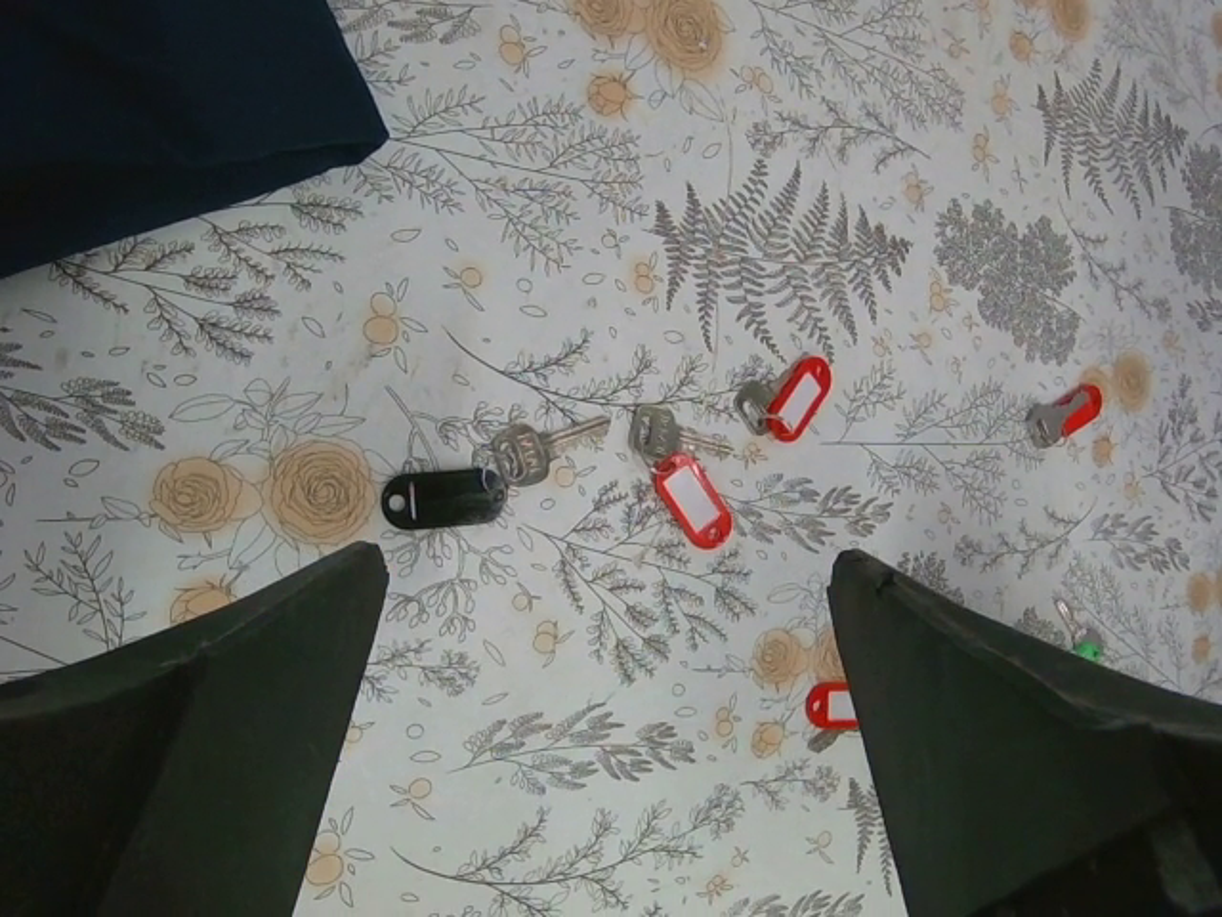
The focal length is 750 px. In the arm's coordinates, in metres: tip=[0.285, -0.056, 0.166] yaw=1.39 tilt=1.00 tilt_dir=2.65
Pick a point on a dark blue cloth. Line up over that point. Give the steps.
Dark blue cloth: at (155, 113)
Spot straight below the gripper: (431, 533)
Gap right in the image ≈ -0.094 m
Gap up in the image ≈ 0.132 m
Image right, in the arm's axes = (cos(yaw), sin(yaw)) = (cos(1.39), sin(1.39)) = (0.180, 0.984)
Image up, in the arm's axes = (-sin(yaw), cos(yaw)) = (-0.984, 0.180)
Move = gap right × image right + gap up × image up = -0.094 × (0.180, 0.984) + 0.132 × (-0.984, 0.180) = (-0.147, -0.069) m
New position = tip + move = (0.285, -0.056) + (-0.147, -0.069) = (0.138, -0.125) m
Length of the move = √((-0.147)² + (-0.069)²) = 0.162 m
Lined up to begin with (within 0.02 m)? 0.162 ≥ 0.02, so no
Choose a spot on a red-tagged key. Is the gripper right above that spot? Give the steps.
Red-tagged key: at (783, 409)
Spot straight below the gripper: (431, 533)
Gap right in the image ≈ 0.164 m
Gap up in the image ≈ 0.057 m
Image right, in the arm's axes = (cos(yaw), sin(yaw)) = (cos(1.39), sin(1.39)) = (0.180, 0.984)
Image up, in the arm's axes = (-sin(yaw), cos(yaw)) = (-0.984, 0.180)
Move = gap right × image right + gap up × image up = 0.164 × (0.180, 0.984) + 0.057 × (-0.984, 0.180) = (-0.027, 0.172) m
New position = tip + move = (0.285, -0.056) + (-0.027, 0.172) = (0.258, 0.116) m
Length of the move = √((-0.027)² + 0.172²) = 0.174 m
Lined up (within 0.02 m)? 0.174 ≥ 0.02, so no
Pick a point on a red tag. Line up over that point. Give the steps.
Red tag: at (697, 507)
Spot straight below the gripper: (431, 533)
Gap right in the image ≈ 0.118 m
Gap up in the image ≈ 0.010 m
Image right, in the arm's axes = (cos(yaw), sin(yaw)) = (cos(1.39), sin(1.39)) = (0.180, 0.984)
Image up, in the arm's axes = (-sin(yaw), cos(yaw)) = (-0.984, 0.180)
Move = gap right × image right + gap up × image up = 0.118 × (0.180, 0.984) + 0.010 × (-0.984, 0.180) = (0.011, 0.118) m
New position = tip + move = (0.285, -0.056) + (0.011, 0.118) = (0.296, 0.062) m
Length of the move = √(0.011² + 0.118²) = 0.119 m
Lined up to begin with (within 0.02 m)? 0.119 ≥ 0.02, so no
